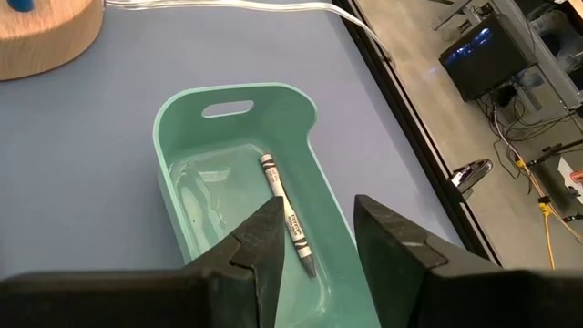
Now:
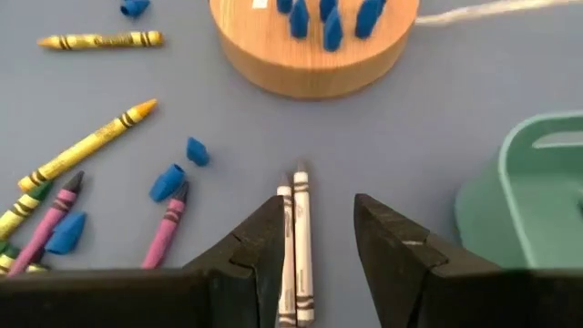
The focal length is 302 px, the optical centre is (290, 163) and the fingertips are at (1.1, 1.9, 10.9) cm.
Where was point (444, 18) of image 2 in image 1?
[137, 3]
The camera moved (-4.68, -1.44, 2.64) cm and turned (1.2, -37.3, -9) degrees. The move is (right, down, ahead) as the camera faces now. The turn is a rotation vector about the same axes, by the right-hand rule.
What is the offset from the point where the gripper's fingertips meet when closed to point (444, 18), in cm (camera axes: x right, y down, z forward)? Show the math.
Match in image 1: (137, 3)
Lens distortion: small
With the camera's turn undone = (137, 3) rotated by (-1.2, 37.3, 9) degrees = (369, 17)
Disparity in x = 369 − 444 = -75 px
Pixels from centre = 369 − 290 = 79 px
Depth = (focal length × move right − pixels from centre × move ahead) / disparity = (302 × (-4.68) − 79 × 2.64) / (-75) = (-1413.36 − 208.56) / (-75) = -1621.92 / (-75) = 21.6 cm
Right of the camera ≈ 11.1 cm
Down from the camera ≈ -10.5 cm
Offset = (right, down, depth) − fingertips = (11.1, -10.5, 21.6) − (1.1, 1.9, 10.9) = (10.0, -12.4, 10.7) cm
Would closing now pinch that exact spot? no
